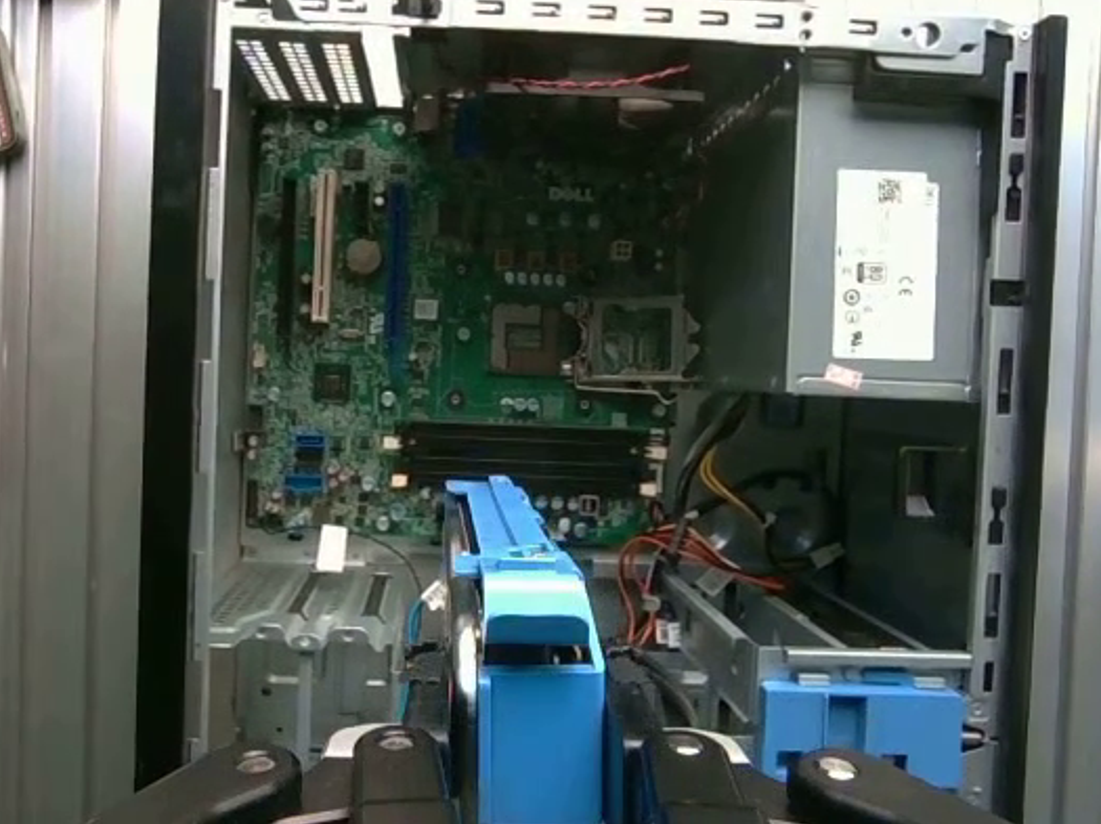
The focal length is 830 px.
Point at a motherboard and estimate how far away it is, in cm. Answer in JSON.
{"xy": [466, 313], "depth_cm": 47.8}
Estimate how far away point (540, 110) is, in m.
0.368
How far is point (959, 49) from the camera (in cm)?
32.6
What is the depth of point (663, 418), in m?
0.481
